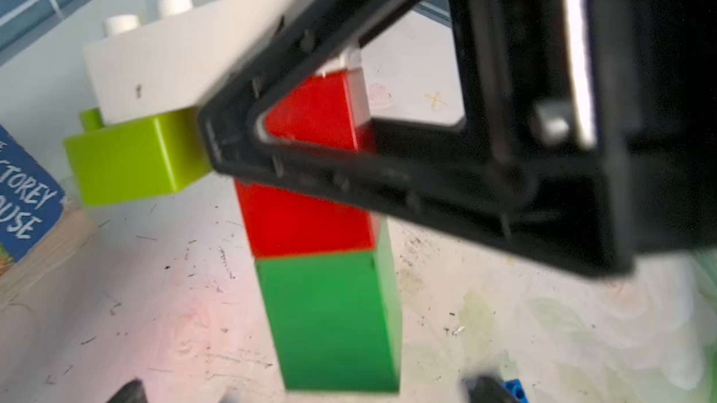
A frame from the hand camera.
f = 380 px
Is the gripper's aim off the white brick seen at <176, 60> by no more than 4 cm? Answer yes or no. No.
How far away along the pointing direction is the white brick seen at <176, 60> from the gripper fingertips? 3.7 cm.
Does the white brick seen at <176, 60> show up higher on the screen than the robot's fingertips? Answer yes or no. Yes.
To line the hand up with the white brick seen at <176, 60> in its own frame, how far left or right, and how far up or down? Left by 3.4 cm, then up by 6.6 cm.
